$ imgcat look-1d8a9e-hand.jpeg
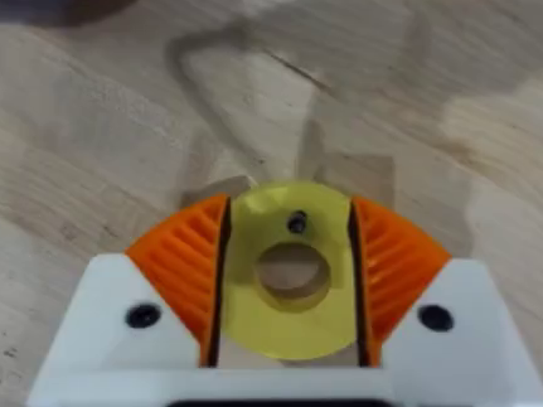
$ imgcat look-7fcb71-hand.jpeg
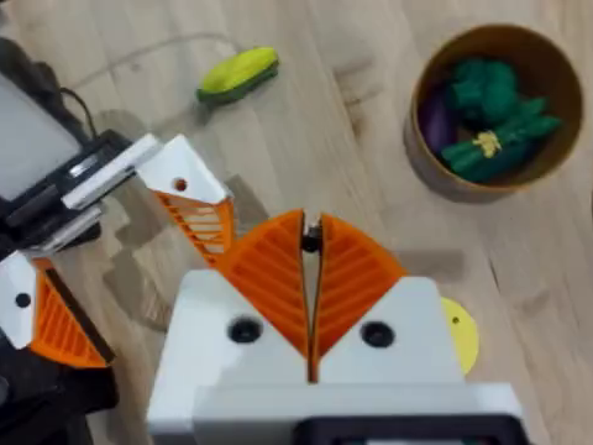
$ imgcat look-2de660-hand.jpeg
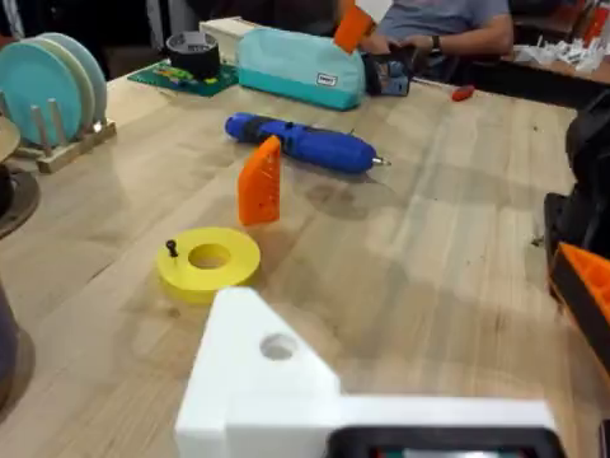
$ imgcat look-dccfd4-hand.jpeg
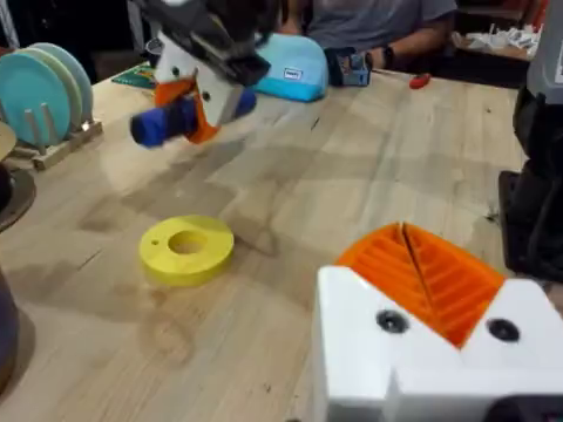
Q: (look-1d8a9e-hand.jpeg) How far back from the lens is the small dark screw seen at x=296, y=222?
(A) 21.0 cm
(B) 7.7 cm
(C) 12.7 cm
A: A
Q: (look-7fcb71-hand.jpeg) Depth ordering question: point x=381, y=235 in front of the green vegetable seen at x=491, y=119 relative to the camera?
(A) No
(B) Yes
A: A
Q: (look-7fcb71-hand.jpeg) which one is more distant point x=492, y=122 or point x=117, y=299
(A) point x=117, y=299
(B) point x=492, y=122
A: A
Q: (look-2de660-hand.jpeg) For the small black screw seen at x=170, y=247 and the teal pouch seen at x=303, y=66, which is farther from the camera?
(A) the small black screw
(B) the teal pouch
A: B
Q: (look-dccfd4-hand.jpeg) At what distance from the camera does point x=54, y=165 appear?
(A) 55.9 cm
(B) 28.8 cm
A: A
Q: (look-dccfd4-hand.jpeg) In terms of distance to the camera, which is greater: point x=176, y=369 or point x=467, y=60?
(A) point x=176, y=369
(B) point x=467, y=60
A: B
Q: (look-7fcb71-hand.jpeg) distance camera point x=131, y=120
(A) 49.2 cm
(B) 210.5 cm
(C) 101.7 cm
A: A
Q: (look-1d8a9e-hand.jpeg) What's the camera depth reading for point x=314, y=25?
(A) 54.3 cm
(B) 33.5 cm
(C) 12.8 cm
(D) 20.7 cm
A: D
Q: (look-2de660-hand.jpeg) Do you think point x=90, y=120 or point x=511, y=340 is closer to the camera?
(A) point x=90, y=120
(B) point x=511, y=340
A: B
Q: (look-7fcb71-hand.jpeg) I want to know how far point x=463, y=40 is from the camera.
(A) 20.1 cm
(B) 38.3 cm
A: B
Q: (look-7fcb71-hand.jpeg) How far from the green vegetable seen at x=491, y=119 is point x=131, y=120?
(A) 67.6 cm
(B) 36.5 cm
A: B
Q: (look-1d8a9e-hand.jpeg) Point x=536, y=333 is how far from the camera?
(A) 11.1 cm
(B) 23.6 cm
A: B
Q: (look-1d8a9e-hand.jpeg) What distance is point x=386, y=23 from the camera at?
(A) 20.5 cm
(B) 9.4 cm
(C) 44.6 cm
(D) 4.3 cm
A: A
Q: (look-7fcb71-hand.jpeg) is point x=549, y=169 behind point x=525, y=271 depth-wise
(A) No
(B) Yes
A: A
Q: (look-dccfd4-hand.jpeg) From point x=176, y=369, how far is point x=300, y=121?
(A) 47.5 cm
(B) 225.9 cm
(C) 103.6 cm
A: A
